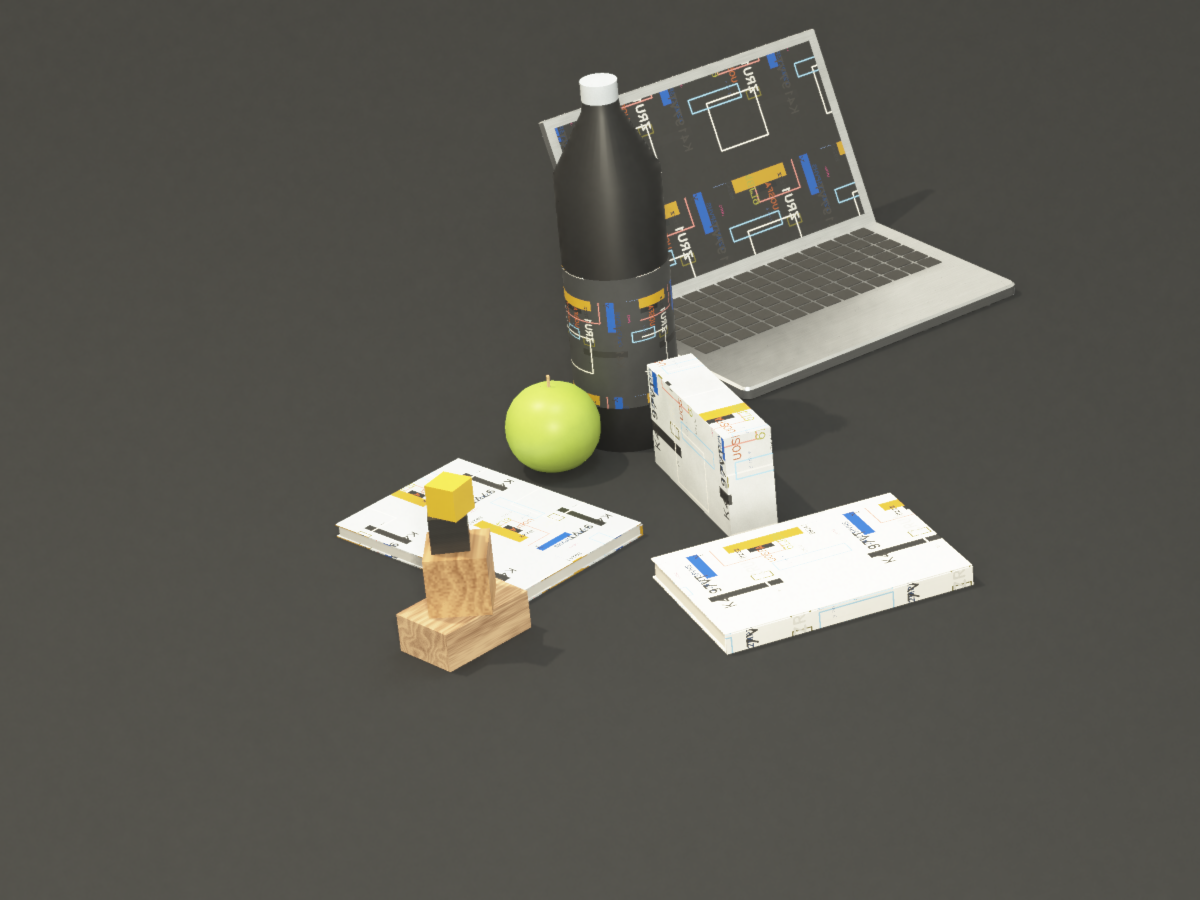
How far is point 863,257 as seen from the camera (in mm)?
3531

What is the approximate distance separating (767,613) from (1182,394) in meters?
0.498

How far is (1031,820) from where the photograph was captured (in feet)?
8.831

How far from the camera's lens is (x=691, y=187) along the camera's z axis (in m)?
3.510

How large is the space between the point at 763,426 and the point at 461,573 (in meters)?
0.286

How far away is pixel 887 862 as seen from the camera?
2.660 m

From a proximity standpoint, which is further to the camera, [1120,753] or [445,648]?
[445,648]

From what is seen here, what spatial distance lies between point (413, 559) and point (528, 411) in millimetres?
172

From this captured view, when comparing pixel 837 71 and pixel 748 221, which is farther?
pixel 837 71

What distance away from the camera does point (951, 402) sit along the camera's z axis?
3282 mm

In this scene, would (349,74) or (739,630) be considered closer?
(739,630)

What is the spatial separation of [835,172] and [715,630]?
75.5 centimetres

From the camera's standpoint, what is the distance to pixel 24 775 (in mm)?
2867

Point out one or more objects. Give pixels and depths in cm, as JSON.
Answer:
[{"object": "block", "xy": [449, 496], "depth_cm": 291.6}]

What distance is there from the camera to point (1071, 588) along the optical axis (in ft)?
9.771

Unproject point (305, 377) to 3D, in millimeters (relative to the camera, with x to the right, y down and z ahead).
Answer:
(-257, -63, 3439)

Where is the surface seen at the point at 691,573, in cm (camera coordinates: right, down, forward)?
(7.0, 9.4, 301.8)

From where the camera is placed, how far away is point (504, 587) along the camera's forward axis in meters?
2.990
